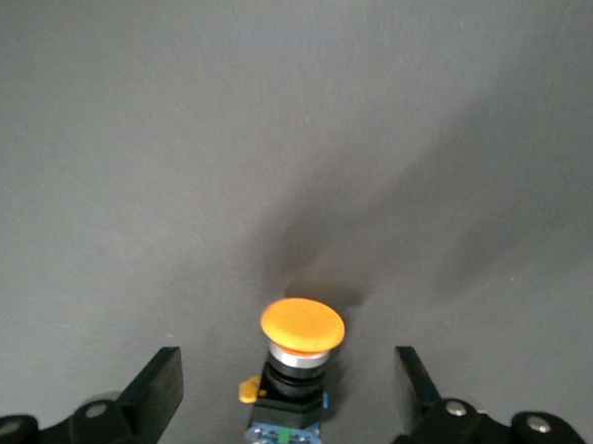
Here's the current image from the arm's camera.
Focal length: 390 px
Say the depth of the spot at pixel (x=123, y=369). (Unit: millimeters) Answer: 211 mm
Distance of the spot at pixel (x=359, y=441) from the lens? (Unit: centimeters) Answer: 21.4 cm
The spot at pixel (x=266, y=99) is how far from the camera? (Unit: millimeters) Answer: 176 mm
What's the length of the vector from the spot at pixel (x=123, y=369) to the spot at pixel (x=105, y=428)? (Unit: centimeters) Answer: 12.2 cm
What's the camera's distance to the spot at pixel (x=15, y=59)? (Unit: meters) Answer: 0.177 m
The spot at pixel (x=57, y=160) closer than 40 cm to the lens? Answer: Yes
